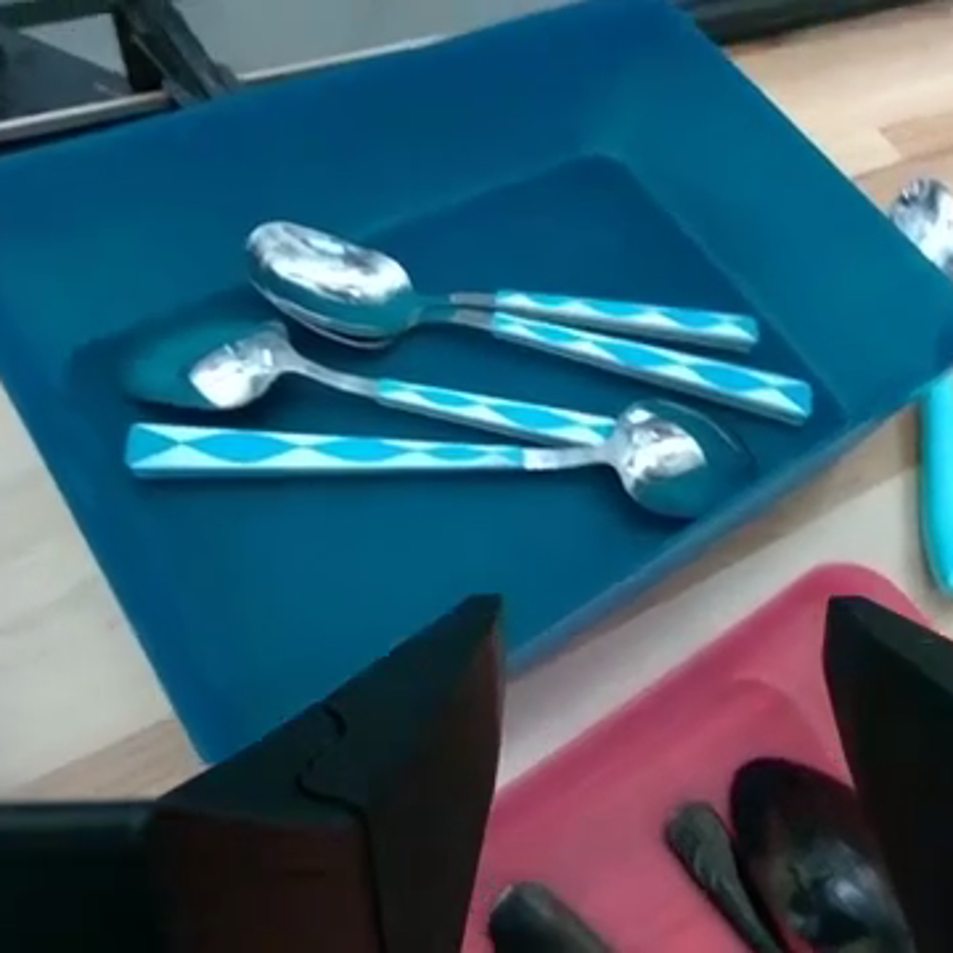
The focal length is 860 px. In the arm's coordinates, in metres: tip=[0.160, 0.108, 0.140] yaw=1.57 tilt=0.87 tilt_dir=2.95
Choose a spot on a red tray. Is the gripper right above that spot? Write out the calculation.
Red tray: pixel (734, 710)
Going straight down, the gripper lands at: (513, 808)
Gap right in the picture ~ 0.068 m
Gap up in the picture ~ 0.030 m
Picture right, in the arm's axes = (cos(yaw), sin(yaw)) = (cos(1.57), sin(1.57)) = (0.001, 1.000)
Picture up, in the arm's axes = (-sin(yaw), cos(yaw)) = (-1.000, 0.001)
Move = gap right * picture right + gap up * picture up = 0.068 * (0.001, 1.000) + 0.030 * (-1.000, 0.001) = (-0.030, 0.068) m
New position = tip + move = (0.160, 0.108) + (-0.030, 0.068) = (0.130, 0.176) m
Distance to move = sqrt((-0.030)**2 + 0.068**2) = 0.074 m
Lined up (within 0.02 m)? 0.074 >= 0.02, so no
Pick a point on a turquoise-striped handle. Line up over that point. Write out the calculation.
Turquoise-striped handle: pixel (734, 385)
Going straight down, the gripper lands at: (513, 808)
Gap right in the picture ~ 0.074 m
Gap up in the picture ~ 0.145 m
Picture right, in the arm's axes = (cos(yaw), sin(yaw)) = (cos(1.57), sin(1.57)) = (0.001, 1.000)
Picture up, in the arm's axes = (-sin(yaw), cos(yaw)) = (-1.000, 0.001)
Move = gap right * picture right + gap up * picture up = 0.074 * (0.001, 1.000) + 0.145 * (-1.000, 0.001) = (-0.145, 0.074) m
New position = tip + move = (0.160, 0.108) + (-0.145, 0.074) = (0.015, 0.182) m
Distance to move = sqrt((-0.145)**2 + 0.074**2) = 0.163 m
Lined up before moving (within 0.02 m)? 0.163 >= 0.02, so no
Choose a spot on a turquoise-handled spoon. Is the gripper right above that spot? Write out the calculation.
Turquoise-handled spoon: pixel (334, 287)
Going straight down, the gripper lands at: (513, 808)
Gap right in the picture ~ -0.068 m
Gap up in the picture ~ 0.158 m
Picture right, in the arm's axes = (cos(yaw), sin(yaw)) = (cos(1.57), sin(1.57)) = (0.001, 1.000)
Picture up, in the arm's axes = (-sin(yaw), cos(yaw)) = (-1.000, 0.001)
Move = gap right * picture right + gap up * picture up = -0.068 * (0.001, 1.000) + 0.158 * (-1.000, 0.001) = (-0.158, -0.068) m
New position = tip + move = (0.160, 0.108) + (-0.158, -0.068) = (0.002, 0.040) m
Distance to move = sqrt((-0.158)**2 + (-0.068)**2) = 0.172 m
Lined up (within 0.02 m)? 0.172 >= 0.02, so no
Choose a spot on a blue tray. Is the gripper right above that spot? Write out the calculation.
Blue tray: pixel (554, 154)
Going straight down, the gripper lands at: (513, 808)
Gap right in the picture ~ 0.007 m
Gap up in the picture ~ 0.255 m
Picture right, in the arm's axes = (cos(yaw), sin(yaw)) = (cos(1.57), sin(1.57)) = (0.001, 1.000)
Picture up, in the arm's axes = (-sin(yaw), cos(yaw)) = (-1.000, 0.001)
Move = gap right * picture right + gap up * picture up = 0.007 * (0.001, 1.000) + 0.255 * (-1.000, 0.001) = (-0.255, 0.007) m
New position = tip + move = (0.160, 0.108) + (-0.255, 0.007) = (-0.095, 0.115) m
Distance to move = sqrt((-0.255)**2 + 0.007**2) = 0.255 m
Lined up (within 0.02 m)? 0.255 >= 0.02, so no
